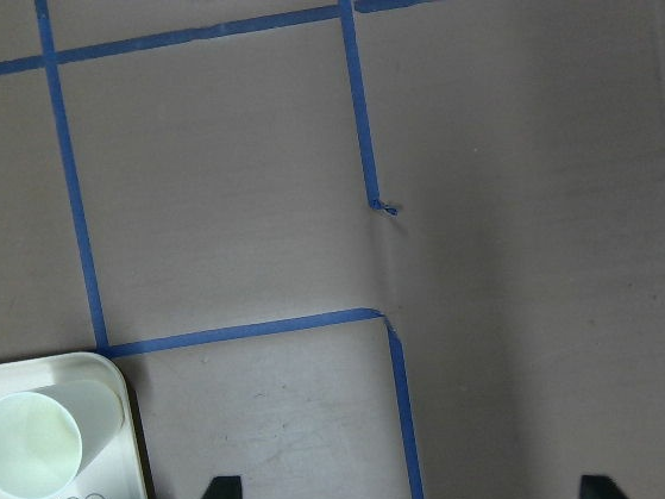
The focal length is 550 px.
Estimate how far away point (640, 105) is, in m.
0.436
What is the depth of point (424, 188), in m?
0.443
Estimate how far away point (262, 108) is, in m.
0.441
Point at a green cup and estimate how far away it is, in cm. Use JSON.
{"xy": [32, 440], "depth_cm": 44.5}
